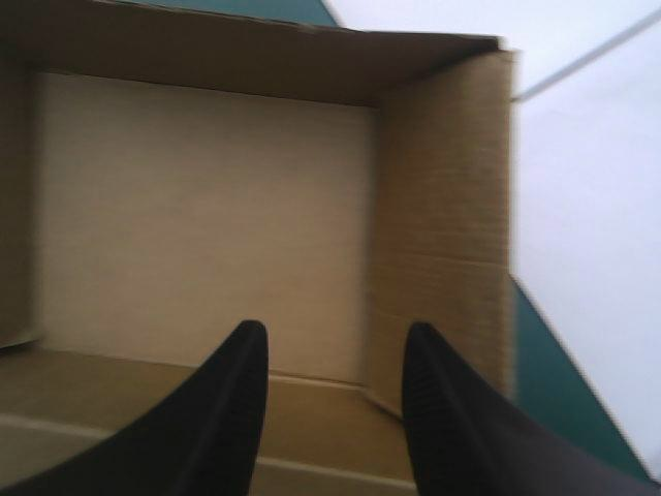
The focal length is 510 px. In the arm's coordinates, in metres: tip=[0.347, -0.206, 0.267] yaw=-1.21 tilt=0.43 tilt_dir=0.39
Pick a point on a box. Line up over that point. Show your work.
Box: at (212, 171)
Where the gripper would land: (334, 296)
Offset right in the picture: about -0.080 m
Offset up in the picture: about 0.078 m
Picture right, in the arm's axes = (cos(yaw), sin(yaw)) = (cos(-1.21), sin(-1.21)) = (0.353, -0.936)
Picture up, in the arm's axes = (-sin(yaw), cos(yaw)) = (0.936, 0.353)
Move = offset right * picture right + offset up * picture up = -0.080 * (0.353, -0.936) + 0.078 * (0.936, 0.353) = (0.045, 0.102) m
Target = tip + move = (0.347, -0.206) + (0.045, 0.102) = (0.392, -0.104) m
Length of the move = sqrt(0.045^2 + 0.102^2) = 0.111 m
Lined up before moving (within 0.02 m)? 0.111 >= 0.02, so no
